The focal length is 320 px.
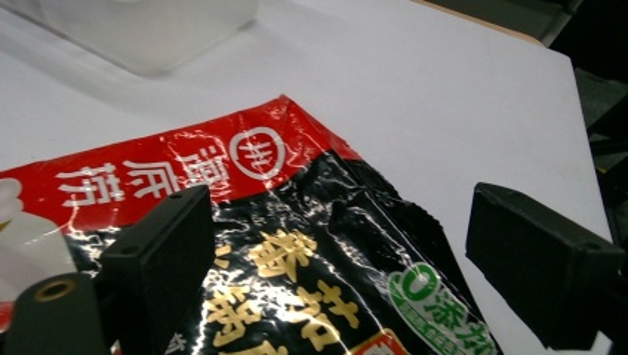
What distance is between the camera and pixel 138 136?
17.6cm

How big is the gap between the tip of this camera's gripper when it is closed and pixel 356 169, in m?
0.039

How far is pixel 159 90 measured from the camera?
202 mm

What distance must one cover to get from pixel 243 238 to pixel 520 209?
0.091 metres

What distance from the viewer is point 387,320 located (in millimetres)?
109

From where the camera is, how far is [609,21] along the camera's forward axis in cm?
158.9

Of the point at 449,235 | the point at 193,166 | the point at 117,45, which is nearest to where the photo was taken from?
the point at 193,166

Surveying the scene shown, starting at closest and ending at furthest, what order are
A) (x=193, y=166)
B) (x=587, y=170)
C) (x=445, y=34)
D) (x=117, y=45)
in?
(x=193, y=166) → (x=117, y=45) → (x=587, y=170) → (x=445, y=34)

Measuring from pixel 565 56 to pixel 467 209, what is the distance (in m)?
0.276

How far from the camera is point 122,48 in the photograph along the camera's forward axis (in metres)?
0.192

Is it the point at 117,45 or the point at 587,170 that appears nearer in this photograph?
the point at 117,45

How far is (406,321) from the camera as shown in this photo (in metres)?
0.108

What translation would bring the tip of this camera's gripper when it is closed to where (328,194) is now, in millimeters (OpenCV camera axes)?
(-3, -2, 22)

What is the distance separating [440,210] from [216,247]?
120 mm

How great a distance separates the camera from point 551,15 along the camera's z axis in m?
1.329

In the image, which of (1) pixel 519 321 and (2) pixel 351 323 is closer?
(2) pixel 351 323

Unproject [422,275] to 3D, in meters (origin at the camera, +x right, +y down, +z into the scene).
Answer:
(0.038, 0.034, 0.111)

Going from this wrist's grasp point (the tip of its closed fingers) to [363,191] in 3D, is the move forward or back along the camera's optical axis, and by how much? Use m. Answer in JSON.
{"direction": "forward", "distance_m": 0.018}

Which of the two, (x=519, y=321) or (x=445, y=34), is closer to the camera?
(x=519, y=321)

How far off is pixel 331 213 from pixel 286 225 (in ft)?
0.061

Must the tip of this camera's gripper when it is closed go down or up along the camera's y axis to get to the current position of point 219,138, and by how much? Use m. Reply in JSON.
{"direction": "up", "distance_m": 0.027}

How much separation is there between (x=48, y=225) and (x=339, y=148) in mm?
114

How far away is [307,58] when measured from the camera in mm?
253

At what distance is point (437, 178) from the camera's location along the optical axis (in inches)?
7.52

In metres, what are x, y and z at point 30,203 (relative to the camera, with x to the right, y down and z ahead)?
(-0.091, 0.008, 0.103)

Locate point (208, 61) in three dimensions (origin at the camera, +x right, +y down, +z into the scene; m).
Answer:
(-0.075, -0.084, 0.230)
